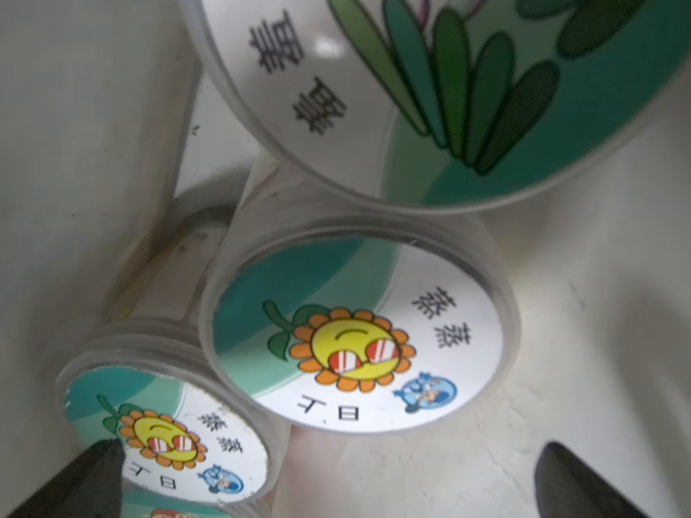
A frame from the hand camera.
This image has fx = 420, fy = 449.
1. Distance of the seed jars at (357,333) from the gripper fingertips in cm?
2.8 cm
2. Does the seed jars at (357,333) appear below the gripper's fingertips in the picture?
no
